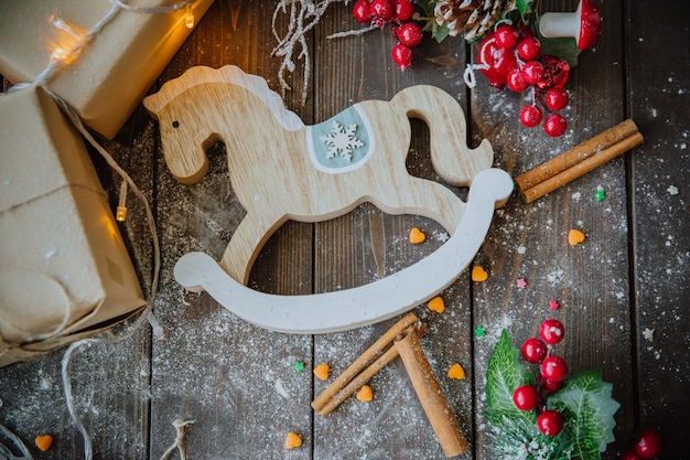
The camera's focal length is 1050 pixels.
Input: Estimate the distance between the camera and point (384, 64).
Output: 638 millimeters.
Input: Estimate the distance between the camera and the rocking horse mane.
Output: 619 millimeters.
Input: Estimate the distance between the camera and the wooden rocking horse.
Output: 611 millimeters.
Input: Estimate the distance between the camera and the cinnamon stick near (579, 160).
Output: 619 millimeters.
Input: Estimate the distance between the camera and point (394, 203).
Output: 608 millimeters.
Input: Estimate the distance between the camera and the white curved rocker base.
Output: 600 millimeters.
